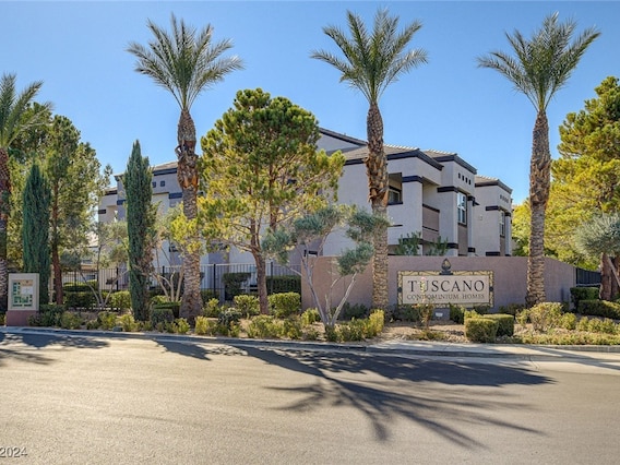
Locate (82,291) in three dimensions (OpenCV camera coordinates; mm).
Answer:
(-12284, 3212, 28603)

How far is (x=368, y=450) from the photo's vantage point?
5944 mm

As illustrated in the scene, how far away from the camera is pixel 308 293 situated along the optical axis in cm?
2066

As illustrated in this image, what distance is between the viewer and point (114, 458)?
224 inches

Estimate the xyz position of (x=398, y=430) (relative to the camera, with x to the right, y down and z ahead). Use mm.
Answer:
(1121, 2496, 6643)

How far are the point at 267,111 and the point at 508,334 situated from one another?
10760 mm

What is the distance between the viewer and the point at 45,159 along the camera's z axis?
24.8m

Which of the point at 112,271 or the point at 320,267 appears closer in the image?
the point at 320,267

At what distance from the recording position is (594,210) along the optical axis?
2391cm

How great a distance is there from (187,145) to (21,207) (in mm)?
10320

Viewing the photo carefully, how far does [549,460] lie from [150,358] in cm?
956

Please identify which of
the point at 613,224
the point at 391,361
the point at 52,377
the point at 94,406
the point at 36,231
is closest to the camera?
the point at 94,406

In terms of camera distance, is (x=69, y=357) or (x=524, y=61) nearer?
(x=69, y=357)

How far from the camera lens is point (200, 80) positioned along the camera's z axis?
19.7 metres

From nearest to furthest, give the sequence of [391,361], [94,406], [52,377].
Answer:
[94,406]
[52,377]
[391,361]

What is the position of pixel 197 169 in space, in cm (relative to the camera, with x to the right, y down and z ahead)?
(-420, -233, 1966)

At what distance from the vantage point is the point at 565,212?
2516 cm

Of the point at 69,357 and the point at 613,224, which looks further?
the point at 613,224

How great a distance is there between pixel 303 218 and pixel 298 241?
70 cm

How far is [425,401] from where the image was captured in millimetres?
8142

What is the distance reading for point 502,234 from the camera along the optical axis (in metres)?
40.3

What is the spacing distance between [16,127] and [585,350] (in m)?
23.8

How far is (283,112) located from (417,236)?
36.3ft
